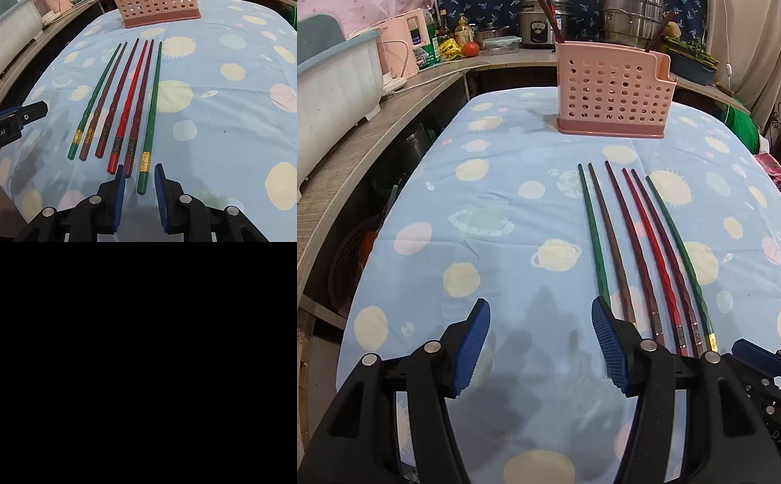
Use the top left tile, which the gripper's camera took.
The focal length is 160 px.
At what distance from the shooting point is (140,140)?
16.2 cm

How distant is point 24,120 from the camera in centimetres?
11.9

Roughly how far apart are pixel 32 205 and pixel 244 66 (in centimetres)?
35.4

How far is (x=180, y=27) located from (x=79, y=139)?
0.278m

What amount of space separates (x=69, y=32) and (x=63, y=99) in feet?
1.879

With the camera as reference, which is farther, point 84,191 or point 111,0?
point 111,0

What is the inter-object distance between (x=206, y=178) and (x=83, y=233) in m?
0.109

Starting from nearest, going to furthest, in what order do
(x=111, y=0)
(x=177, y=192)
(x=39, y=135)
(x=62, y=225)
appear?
(x=62, y=225) → (x=177, y=192) → (x=39, y=135) → (x=111, y=0)

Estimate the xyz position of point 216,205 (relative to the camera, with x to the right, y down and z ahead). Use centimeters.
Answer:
(5.9, 7.0, 11.0)

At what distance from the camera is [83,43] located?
36.3 centimetres

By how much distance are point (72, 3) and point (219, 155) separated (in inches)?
38.34

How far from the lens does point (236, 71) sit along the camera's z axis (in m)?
0.180

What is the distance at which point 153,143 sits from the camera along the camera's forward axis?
6.18 inches

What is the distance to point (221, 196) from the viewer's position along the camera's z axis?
0.112 m

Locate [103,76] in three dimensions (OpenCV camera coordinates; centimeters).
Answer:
(-7.2, -7.3, 24.2)

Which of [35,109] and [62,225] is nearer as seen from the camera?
[62,225]

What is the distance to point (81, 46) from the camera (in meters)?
0.355

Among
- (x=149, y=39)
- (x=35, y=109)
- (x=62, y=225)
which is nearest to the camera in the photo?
(x=62, y=225)

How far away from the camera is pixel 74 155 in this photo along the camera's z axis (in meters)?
0.173

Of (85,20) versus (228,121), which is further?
(85,20)

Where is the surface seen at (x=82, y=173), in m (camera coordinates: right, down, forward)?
(-0.074, 0.058, 0.159)

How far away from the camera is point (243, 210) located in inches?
3.92

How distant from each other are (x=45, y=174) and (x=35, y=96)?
216mm
